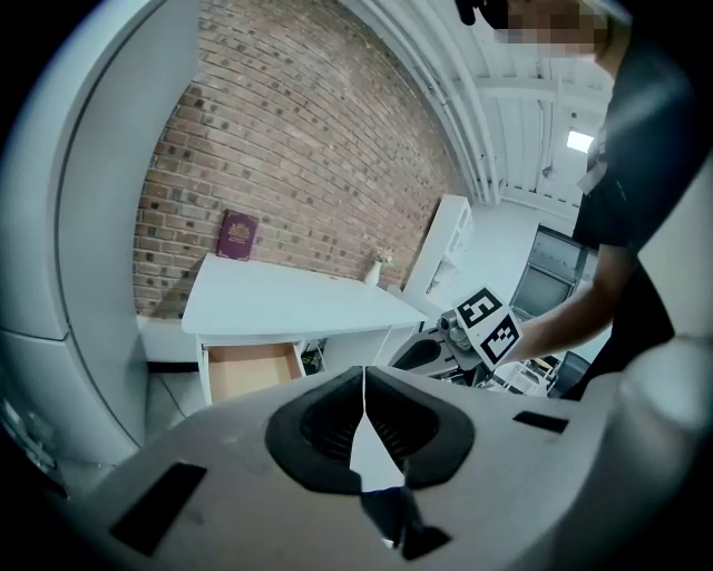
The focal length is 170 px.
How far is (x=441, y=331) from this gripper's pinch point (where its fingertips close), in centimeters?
17.2

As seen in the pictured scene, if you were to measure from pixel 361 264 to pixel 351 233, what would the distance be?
0.938ft

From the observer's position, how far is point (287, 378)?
1.732 ft

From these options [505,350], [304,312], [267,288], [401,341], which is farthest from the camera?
[401,341]

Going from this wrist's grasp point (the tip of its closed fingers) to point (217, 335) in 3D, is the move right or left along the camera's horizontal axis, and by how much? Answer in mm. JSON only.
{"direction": "left", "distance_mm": 335}

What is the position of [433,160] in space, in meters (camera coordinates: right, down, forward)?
(0.719, -1.235, 1.361)

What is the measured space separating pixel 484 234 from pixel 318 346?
2.81 m

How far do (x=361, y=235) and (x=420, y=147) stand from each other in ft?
3.24

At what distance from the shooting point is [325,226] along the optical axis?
39.10 inches

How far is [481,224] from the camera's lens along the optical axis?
2.30 metres

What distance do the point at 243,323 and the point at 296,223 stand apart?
678 millimetres

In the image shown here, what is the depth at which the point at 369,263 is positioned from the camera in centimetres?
139.4

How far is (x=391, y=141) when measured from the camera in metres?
0.99

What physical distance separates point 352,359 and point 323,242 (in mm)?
778

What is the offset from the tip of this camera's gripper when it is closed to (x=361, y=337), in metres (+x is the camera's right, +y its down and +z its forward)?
(-0.003, 0.267, 0.910)

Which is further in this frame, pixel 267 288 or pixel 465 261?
pixel 465 261

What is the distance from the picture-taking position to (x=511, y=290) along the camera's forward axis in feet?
6.48

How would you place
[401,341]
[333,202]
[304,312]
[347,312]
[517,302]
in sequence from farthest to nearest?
[517,302], [401,341], [333,202], [347,312], [304,312]

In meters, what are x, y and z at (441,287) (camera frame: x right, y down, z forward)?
(1.118, 0.021, 2.205)

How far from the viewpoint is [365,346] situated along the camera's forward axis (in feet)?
3.24

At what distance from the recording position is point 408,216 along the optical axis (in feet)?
4.81

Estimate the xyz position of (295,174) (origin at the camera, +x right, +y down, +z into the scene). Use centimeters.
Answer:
(-33.2, -56.9, 74.4)

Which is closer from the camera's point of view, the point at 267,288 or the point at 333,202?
the point at 267,288

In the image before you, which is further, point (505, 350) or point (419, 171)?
point (419, 171)

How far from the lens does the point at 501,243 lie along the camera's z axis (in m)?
2.11

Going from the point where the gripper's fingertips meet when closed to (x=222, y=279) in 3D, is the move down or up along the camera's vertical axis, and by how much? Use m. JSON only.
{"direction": "up", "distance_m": 0.075}

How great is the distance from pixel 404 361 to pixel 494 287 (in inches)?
105.55
